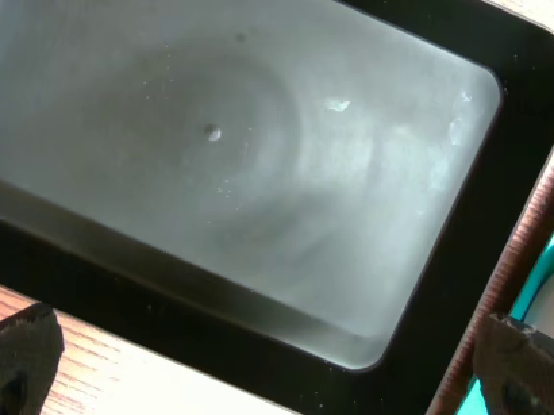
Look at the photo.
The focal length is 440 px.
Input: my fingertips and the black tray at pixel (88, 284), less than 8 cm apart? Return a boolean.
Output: false
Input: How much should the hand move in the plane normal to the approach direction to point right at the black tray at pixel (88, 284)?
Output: left: 8.6 cm and down: 6.7 cm
